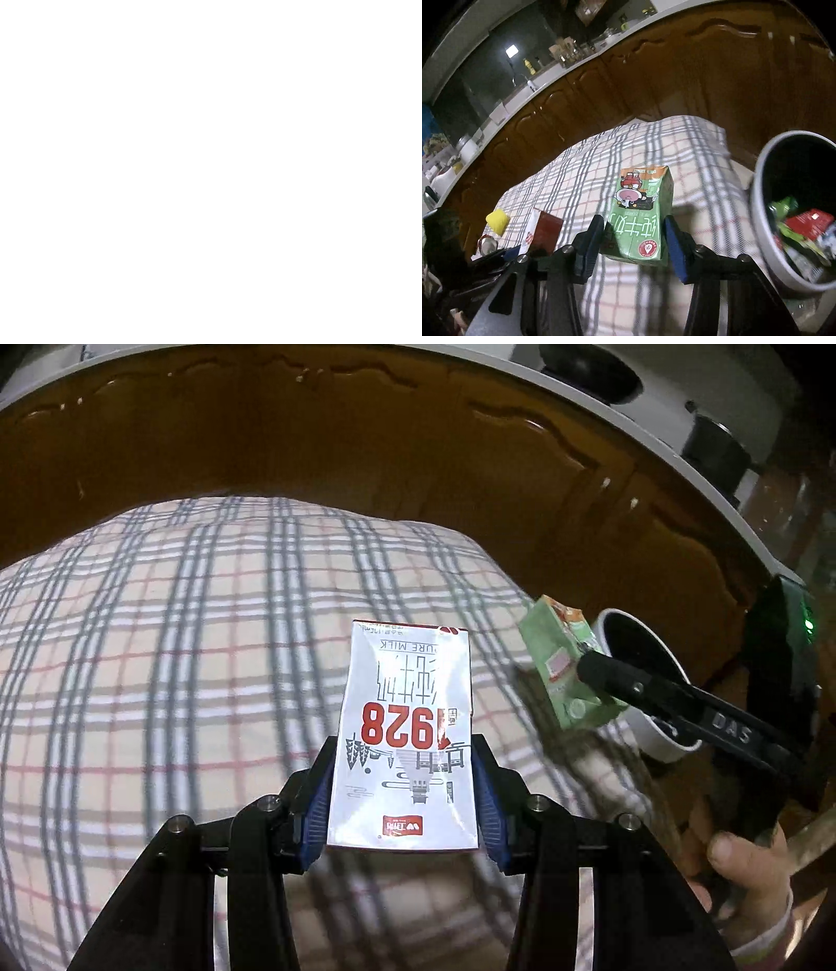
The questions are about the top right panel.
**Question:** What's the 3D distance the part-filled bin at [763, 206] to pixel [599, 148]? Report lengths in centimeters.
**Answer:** 33.4

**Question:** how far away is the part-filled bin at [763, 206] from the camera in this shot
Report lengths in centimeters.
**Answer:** 10.9

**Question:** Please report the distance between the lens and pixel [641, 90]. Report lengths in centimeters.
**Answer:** 104.3

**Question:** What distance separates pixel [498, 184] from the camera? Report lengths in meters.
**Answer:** 1.197

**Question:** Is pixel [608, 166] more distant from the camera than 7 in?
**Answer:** Yes

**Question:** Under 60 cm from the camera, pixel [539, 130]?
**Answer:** No

